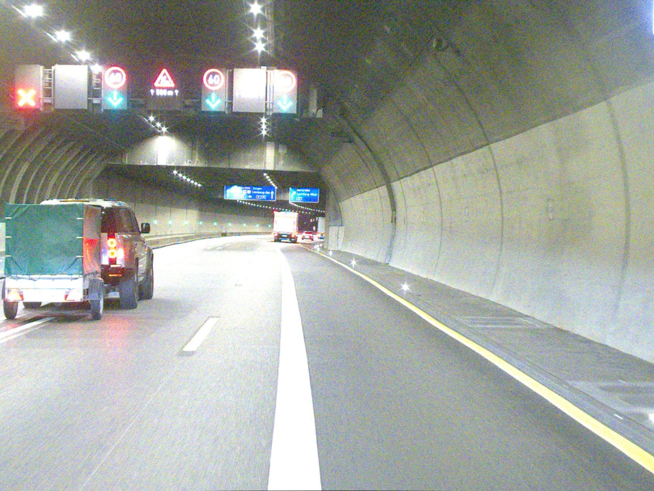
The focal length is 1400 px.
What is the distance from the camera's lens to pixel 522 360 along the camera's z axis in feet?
50.0

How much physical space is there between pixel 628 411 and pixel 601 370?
10.0 feet

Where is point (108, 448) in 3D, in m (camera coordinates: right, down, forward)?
(-1.44, 1.32, 9.20)

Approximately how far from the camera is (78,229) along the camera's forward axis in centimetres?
1970

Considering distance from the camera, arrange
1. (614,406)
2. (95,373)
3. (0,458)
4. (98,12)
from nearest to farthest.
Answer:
(0,458) < (614,406) < (95,373) < (98,12)

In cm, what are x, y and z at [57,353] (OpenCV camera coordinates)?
(-300, 119, 1553)

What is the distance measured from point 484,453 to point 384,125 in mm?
37691

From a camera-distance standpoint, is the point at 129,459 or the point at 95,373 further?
the point at 95,373

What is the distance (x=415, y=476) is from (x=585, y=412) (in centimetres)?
320

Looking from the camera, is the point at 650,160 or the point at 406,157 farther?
the point at 406,157

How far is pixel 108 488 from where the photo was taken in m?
7.84

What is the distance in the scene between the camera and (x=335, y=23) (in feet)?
117

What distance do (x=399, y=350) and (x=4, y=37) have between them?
2948cm

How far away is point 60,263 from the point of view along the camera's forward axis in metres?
19.6

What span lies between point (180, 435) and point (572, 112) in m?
11.5

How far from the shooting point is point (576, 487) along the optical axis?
316 inches

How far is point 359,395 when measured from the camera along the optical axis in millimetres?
12197

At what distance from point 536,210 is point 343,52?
16226mm

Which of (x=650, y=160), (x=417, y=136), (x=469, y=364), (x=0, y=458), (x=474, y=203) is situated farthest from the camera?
(x=417, y=136)

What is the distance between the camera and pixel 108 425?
33.4 ft

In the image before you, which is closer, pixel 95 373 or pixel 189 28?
pixel 95 373

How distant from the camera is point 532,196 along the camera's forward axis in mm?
24746

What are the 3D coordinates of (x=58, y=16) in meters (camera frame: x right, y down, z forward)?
(-8.23, -6.94, 42.77)
